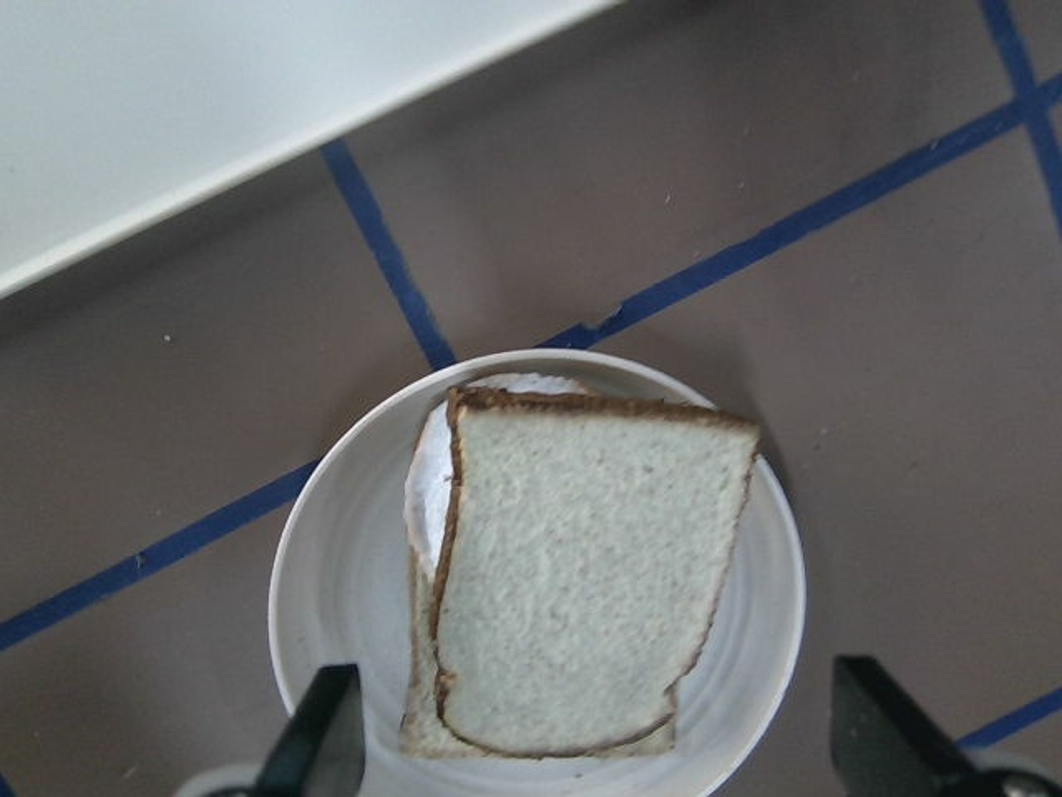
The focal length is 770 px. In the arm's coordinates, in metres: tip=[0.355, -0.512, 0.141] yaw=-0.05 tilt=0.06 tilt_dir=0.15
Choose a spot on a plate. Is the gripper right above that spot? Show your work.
Plate: at (337, 588)
Where the gripper would land: (552, 541)
Error right in the image ≈ -0.079 m
Error up in the image ≈ -0.026 m
Image right, in the arm's axes = (cos(yaw), sin(yaw)) = (cos(-0.05), sin(-0.05)) = (0.999, -0.050)
Image up, in the arm's axes = (-sin(yaw), cos(yaw)) = (0.050, 0.999)
Move = error right × image right + error up × image up = -0.079 × (0.999, -0.050) + (-0.026) × (0.050, 0.999) = (-0.080, -0.022) m
Goal = tip + move = (0.355, -0.512) + (-0.080, -0.022) = (0.275, -0.534) m
Distance to move = √((-0.080)² + (-0.022)²) = 0.083 m
Lined up (within 0.02 m)? 0.083 ≥ 0.02, so no
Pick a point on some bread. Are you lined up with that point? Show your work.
Bread: at (594, 507)
Where the gripper would land: (552, 541)
Error right in the image ≈ 0.015 m
Error up in the image ≈ 0.011 m
Image right, in the arm's axes = (cos(yaw), sin(yaw)) = (cos(-0.05), sin(-0.05)) = (0.999, -0.050)
Image up, in the arm's axes = (-sin(yaw), cos(yaw)) = (0.050, 0.999)
Move = error right × image right + error up × image up = 0.015 × (0.999, -0.050) + 0.011 × (0.050, 0.999) = (0.016, 0.010) m
Goal = tip + move = (0.355, -0.512) + (0.016, 0.010) = (0.371, -0.502) m
Distance to move = √(0.016² + 0.010²) = 0.019 m
Lined up (within 0.02 m)? 0.019 < 0.02, so yes
